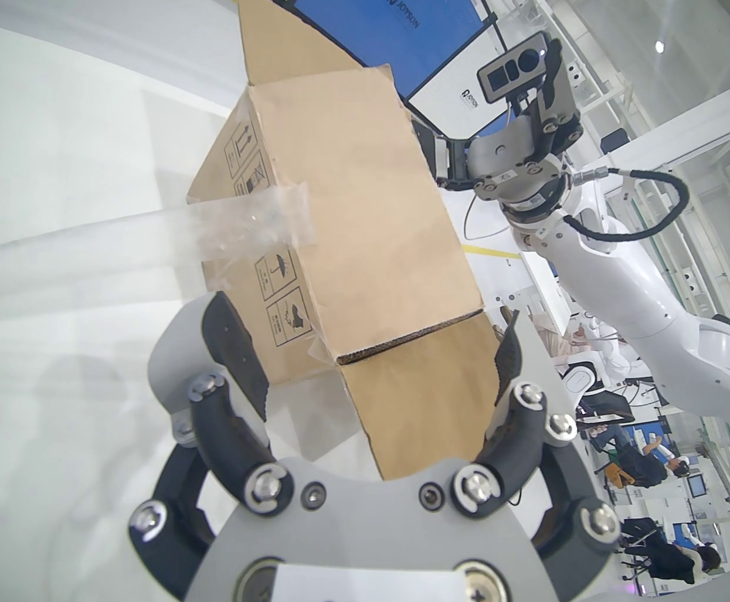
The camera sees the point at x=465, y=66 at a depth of 257.4 cm.
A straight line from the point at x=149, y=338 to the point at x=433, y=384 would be 26.0 cm long.
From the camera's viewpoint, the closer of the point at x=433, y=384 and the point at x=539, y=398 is the point at x=539, y=398.
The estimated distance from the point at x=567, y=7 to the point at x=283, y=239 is 751.5 cm.
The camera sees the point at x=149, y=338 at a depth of 25.2 cm.
